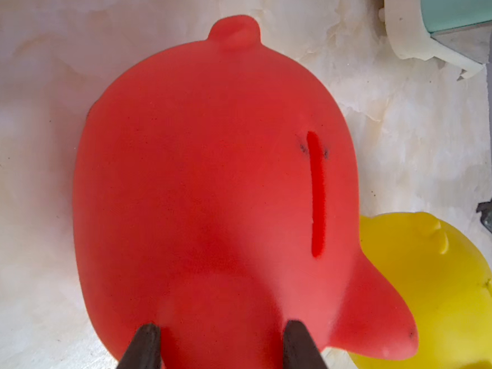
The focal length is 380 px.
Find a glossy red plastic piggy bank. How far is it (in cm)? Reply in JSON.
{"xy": [214, 190], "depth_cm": 9.2}
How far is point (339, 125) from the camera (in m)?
0.114
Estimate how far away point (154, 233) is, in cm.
9.5
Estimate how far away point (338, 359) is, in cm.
30.2
